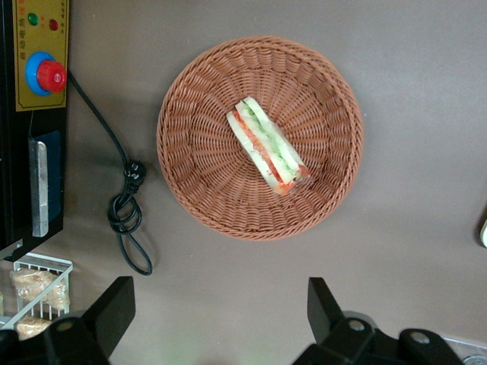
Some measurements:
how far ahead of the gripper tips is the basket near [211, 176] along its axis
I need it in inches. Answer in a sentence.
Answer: Measured along the approach axis, the fingertips are short of the basket near [211, 176] by 13.2 in.
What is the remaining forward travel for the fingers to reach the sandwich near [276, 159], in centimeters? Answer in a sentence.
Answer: For the fingertips to be even with the sandwich near [276, 159], the arm must advance 21.4 cm.
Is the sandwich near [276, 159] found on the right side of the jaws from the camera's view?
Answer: Yes
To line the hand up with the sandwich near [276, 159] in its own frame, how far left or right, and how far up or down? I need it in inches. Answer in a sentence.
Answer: The sideways and vertical offset from the gripper's axis to the sandwich near [276, 159] is 2.0 in to the right and 2.0 in up.
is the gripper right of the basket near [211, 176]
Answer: Yes
